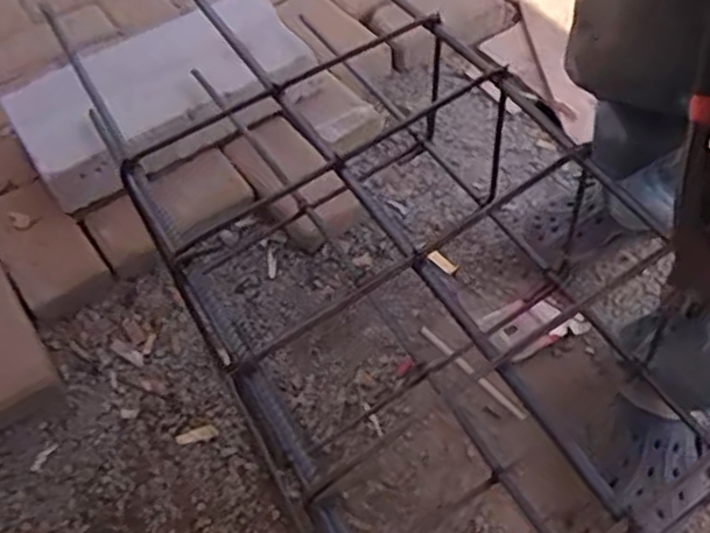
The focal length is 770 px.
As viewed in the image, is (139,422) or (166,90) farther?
(166,90)

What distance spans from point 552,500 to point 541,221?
1.122ft

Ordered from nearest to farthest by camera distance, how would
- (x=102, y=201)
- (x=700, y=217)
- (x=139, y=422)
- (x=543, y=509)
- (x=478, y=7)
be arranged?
(x=700, y=217)
(x=543, y=509)
(x=139, y=422)
(x=102, y=201)
(x=478, y=7)

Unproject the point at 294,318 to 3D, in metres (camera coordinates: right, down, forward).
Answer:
(-0.076, 0.066, 0.977)

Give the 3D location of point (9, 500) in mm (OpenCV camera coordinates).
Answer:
(-382, 260, 880)

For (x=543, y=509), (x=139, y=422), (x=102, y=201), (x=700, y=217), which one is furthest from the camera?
(x=102, y=201)

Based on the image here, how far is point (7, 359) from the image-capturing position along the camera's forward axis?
956 mm

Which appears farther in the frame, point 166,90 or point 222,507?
point 166,90

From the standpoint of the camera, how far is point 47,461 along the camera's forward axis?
89.6 centimetres

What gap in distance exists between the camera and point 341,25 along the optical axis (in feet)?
4.032

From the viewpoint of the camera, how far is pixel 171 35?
1.114 meters

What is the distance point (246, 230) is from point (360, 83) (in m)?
0.315

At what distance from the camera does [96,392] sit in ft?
3.096

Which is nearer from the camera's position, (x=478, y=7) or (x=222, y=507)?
(x=222, y=507)

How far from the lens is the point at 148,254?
40.62 inches

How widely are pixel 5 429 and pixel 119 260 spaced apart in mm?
244

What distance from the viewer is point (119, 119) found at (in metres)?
1.010

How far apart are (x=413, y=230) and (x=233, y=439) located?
36.2 centimetres

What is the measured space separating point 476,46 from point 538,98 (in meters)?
0.155

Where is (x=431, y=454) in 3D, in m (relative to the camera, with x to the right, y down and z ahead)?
(0.086, 0.208, 0.857)

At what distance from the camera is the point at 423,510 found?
83.1 cm

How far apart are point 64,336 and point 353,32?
2.079ft

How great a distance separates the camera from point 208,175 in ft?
3.520
